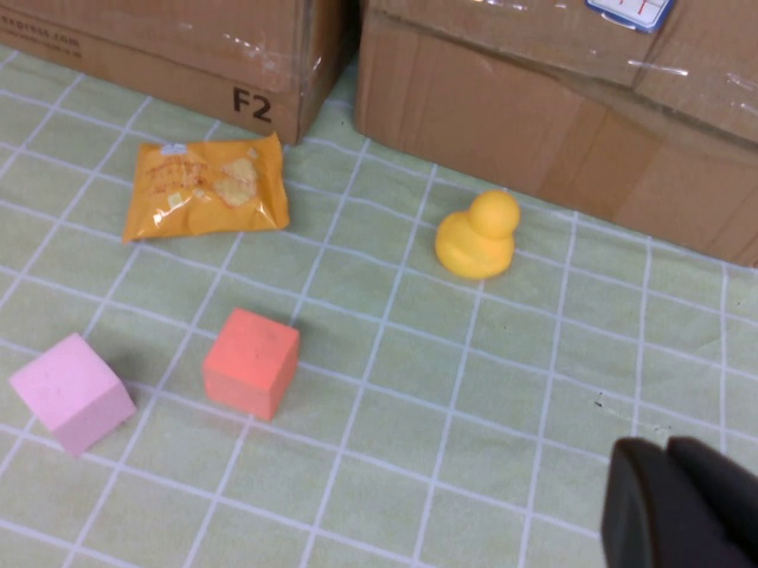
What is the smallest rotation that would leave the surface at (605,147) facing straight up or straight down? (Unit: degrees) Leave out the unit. 87
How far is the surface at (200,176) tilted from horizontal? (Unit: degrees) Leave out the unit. 9
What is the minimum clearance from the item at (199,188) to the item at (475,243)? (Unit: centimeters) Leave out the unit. 8.7
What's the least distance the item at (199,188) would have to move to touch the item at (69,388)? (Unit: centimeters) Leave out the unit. 8.3
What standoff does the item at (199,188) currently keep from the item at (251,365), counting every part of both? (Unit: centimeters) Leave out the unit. 7.4
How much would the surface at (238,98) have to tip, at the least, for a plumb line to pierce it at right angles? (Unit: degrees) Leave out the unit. 88
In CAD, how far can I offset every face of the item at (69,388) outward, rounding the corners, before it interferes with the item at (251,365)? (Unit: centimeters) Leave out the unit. 3.3
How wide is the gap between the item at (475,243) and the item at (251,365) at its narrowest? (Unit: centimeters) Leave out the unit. 10.9
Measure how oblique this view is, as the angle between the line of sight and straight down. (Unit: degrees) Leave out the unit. 36
